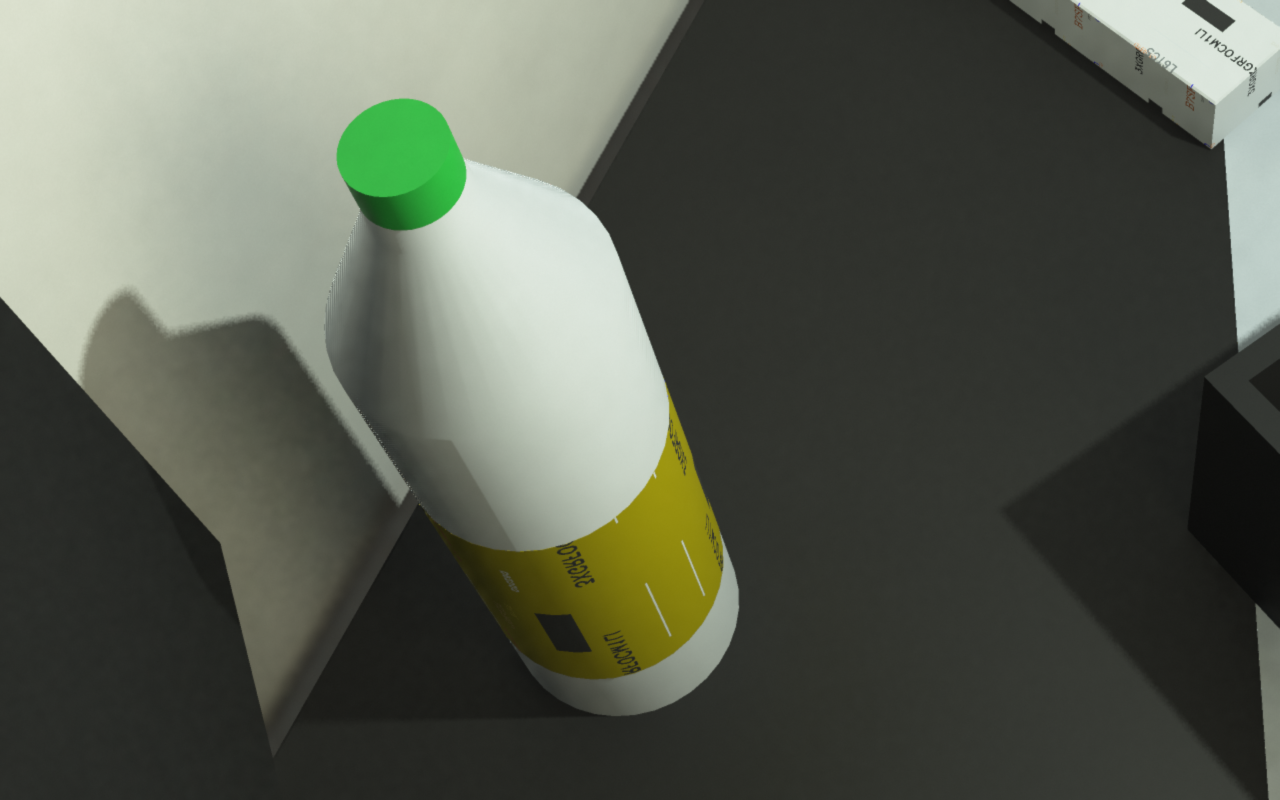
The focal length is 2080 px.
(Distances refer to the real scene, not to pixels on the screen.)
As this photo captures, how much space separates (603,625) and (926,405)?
184 millimetres

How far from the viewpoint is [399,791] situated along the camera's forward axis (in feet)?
2.556

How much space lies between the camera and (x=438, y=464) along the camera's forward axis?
0.593 m

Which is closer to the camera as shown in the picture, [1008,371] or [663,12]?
[1008,371]

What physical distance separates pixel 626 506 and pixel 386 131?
6.42 inches

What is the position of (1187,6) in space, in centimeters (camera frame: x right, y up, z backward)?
(22.1, 15.9, -83.8)

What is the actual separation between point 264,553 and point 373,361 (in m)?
0.227

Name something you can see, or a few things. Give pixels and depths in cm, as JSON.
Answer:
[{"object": "bottle", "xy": [527, 414], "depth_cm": 57.2}]

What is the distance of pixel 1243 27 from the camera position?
2.718ft

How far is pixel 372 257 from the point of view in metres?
0.551

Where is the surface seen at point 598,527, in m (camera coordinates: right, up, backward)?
(-0.013, -0.039, -0.641)

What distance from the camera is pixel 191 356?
0.690 m

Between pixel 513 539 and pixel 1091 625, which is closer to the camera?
pixel 513 539

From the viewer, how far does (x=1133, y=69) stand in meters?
0.848

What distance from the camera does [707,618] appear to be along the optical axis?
0.748 meters

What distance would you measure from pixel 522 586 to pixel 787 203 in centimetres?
26.4

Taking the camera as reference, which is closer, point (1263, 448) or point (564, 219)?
point (564, 219)

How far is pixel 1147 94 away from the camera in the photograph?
0.853 meters
